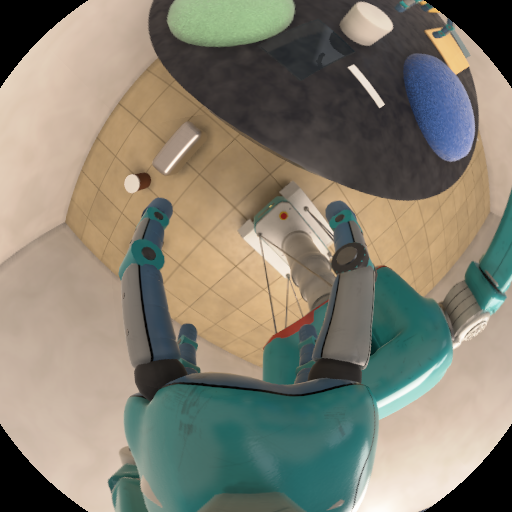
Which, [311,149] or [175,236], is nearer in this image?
[311,149]

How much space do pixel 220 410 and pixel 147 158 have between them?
1.308m

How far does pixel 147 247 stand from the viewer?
2.36 inches

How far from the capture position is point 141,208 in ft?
3.536

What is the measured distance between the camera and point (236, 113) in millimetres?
291

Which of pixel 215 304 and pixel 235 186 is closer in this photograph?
pixel 235 186

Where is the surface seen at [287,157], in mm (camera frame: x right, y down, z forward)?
(65, -203, 339)

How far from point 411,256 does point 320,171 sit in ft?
5.566

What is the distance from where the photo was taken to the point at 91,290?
1.032 meters

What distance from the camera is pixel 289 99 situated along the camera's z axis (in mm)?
276

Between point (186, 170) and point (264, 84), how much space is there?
34.26 inches

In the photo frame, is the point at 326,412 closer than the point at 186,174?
Yes

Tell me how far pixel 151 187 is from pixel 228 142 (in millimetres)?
573

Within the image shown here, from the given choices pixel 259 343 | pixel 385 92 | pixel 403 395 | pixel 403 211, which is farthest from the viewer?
pixel 259 343

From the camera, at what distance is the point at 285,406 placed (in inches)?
1.03

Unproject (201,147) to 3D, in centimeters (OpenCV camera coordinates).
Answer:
(-32.2, -64.2, 92.9)

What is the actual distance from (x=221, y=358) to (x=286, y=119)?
1.980m

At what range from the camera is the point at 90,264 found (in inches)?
44.83

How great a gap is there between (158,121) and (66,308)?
55.39 inches

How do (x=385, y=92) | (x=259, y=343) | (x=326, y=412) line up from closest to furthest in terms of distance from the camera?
1. (x=326, y=412)
2. (x=385, y=92)
3. (x=259, y=343)

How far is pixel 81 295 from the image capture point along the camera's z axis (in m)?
0.930

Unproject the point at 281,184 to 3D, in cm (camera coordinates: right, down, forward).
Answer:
(15.5, -43.4, 105.7)

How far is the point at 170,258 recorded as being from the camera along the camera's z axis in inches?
49.94
